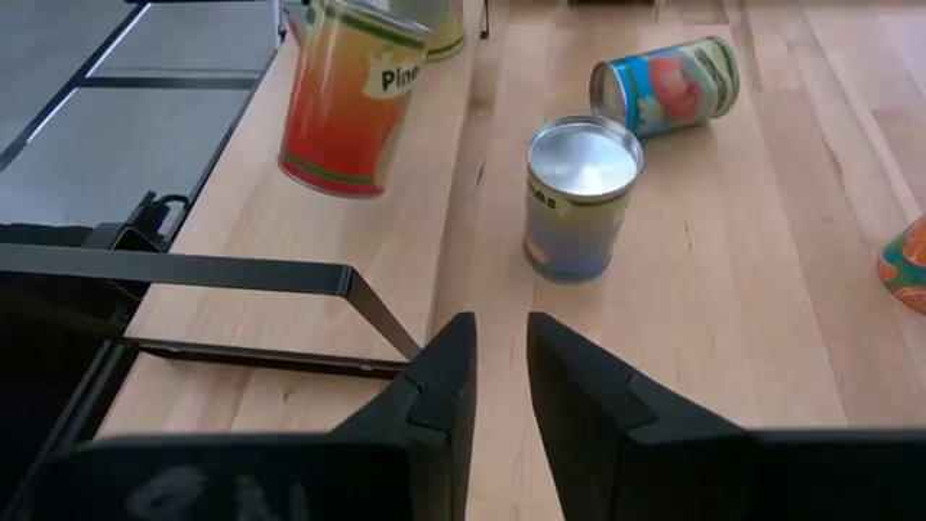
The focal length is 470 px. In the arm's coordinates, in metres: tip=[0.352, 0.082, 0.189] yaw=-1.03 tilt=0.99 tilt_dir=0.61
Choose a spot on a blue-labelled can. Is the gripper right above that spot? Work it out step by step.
Blue-labelled can: at (583, 151)
Spot straight below the gripper: (515, 496)
Error right in the image ≈ 0.053 m
Error up in the image ≈ 0.170 m
Image right, in the arm's axes = (cos(yaw), sin(yaw)) = (cos(-1.03), sin(-1.03)) = (0.515, -0.857)
Image up, in the arm's axes = (-sin(yaw), cos(yaw)) = (0.857, 0.515)
Move = error right * image right + error up * image up = 0.053 * (0.515, -0.857) + 0.170 * (0.857, 0.515) = (0.173, 0.042) m
Target = tip + move = (0.352, 0.082) + (0.173, 0.042) = (0.525, 0.124) m
Length of the move = sqrt(0.173^2 + 0.042^2) = 0.178 m
Lined up (within 0.02 m)? 0.178 >= 0.02, so no
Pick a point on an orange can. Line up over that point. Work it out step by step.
Orange can: at (365, 45)
Spot straight below the gripper: (515, 496)
Error right in the image ≈ -0.062 m
Error up in the image ≈ 0.178 m
Image right, in the arm's axes = (cos(yaw), sin(yaw)) = (cos(-1.03), sin(-1.03)) = (0.515, -0.857)
Image up, in the arm's axes = (-sin(yaw), cos(yaw)) = (0.857, 0.515)
Move = error right * image right + error up * image up = -0.062 * (0.515, -0.857) + 0.178 * (0.857, 0.515) = (0.121, 0.145) m
Target = tip + move = (0.352, 0.082) + (0.121, 0.145) = (0.473, 0.227) m
Length of the move = sqrt(0.121^2 + 0.145^2) = 0.189 m
Lined up before moving (within 0.02 m)? 0.189 >= 0.02, so no
